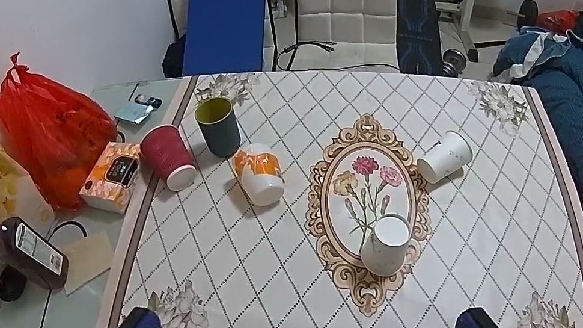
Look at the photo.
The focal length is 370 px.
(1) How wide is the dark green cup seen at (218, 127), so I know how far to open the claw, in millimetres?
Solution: 68 millimetres.
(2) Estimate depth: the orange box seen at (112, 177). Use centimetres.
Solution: 64.0 centimetres.
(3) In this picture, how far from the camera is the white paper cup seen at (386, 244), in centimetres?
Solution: 49.6 centimetres.
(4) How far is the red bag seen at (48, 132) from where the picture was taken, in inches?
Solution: 23.3 inches.
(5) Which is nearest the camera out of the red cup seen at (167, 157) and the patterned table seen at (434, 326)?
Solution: The patterned table.
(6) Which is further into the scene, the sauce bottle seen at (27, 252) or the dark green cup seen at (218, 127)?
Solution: The dark green cup.
